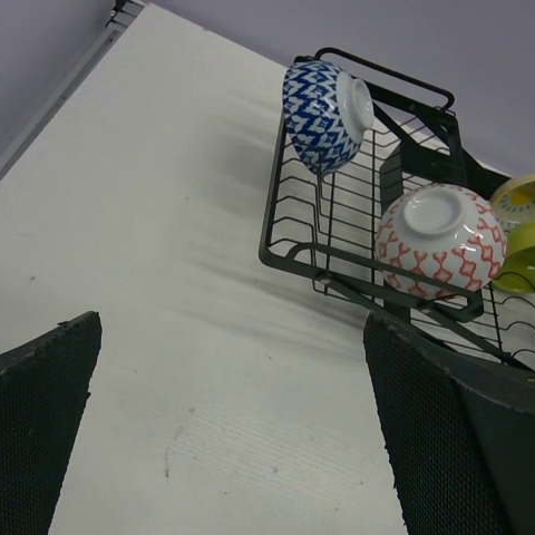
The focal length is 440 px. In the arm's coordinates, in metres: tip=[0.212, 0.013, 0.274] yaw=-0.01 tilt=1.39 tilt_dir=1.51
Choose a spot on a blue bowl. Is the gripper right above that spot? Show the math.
Blue bowl: pixel (326, 115)
Spot straight below the gripper: (150, 455)
Gap right in the picture ≈ 0.108 m
Gap up in the picture ≈ 0.268 m
Picture right, in the arm's axes = (cos(yaw), sin(yaw)) = (cos(-0.01), sin(-0.01)) = (1.000, -0.010)
Picture up, in the arm's axes = (-sin(yaw), cos(yaw)) = (0.010, 1.000)
Move = gap right * picture right + gap up * picture up = 0.108 * (1.000, -0.010) + 0.268 * (0.010, 1.000) = (0.111, 0.267) m
Target = tip + move = (0.212, 0.013) + (0.111, 0.267) = (0.323, 0.280) m
Length of the move = sqrt(0.111^2 + 0.267^2) = 0.289 m
Lined up (within 0.02 m)? 0.289 >= 0.02, so no
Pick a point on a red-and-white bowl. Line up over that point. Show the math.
Red-and-white bowl: pixel (439, 240)
Spot straight below the gripper: (150, 455)
Gap right in the picture ≈ 0.204 m
Gap up in the picture ≈ 0.153 m
Picture right, in the arm's axes = (cos(yaw), sin(yaw)) = (cos(-0.01), sin(-0.01)) = (1.000, -0.010)
Picture up, in the arm's axes = (-sin(yaw), cos(yaw)) = (0.010, 1.000)
Move = gap right * picture right + gap up * picture up = 0.204 * (1.000, -0.010) + 0.153 * (0.010, 1.000) = (0.206, 0.151) m
Target = tip + move = (0.212, 0.013) + (0.206, 0.151) = (0.418, 0.164) m
Length of the move = sqrt(0.206^2 + 0.151^2) = 0.255 m
Already lined up (within 0.02 m)? 0.255 >= 0.02, so no
